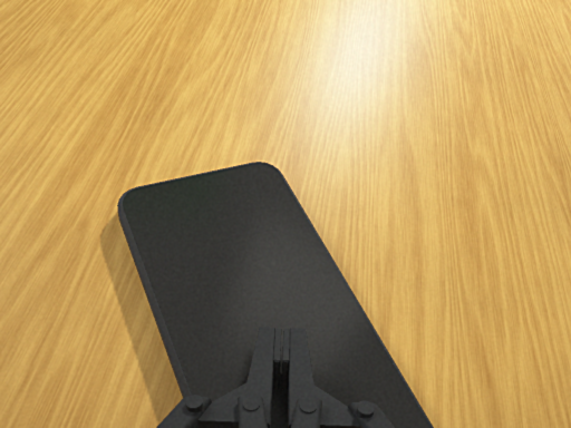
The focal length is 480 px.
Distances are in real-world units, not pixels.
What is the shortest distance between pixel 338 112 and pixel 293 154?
0.152 ft

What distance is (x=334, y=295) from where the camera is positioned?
0.187 m

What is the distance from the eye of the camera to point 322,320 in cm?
18.0

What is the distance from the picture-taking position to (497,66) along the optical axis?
1.108ft

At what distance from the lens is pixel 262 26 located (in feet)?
0.996

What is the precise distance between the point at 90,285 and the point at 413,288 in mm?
130

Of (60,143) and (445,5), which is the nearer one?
(60,143)

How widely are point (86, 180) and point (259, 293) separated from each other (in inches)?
3.53

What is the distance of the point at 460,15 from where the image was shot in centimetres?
37.2

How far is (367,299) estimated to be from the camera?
19.9 centimetres

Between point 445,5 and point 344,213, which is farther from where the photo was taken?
point 445,5

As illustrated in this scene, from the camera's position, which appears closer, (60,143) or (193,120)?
(60,143)

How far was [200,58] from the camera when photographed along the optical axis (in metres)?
0.270

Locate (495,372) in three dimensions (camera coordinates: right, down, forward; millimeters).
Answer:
(83, 63, 192)

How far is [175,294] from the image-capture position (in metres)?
0.173

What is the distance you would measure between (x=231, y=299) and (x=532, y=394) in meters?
0.124

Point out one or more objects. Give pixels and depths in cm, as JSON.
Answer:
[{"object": "phone", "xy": [247, 279], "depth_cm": 18.3}]

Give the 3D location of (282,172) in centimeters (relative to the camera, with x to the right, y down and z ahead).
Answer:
(-0.1, -2.0, 23.2)
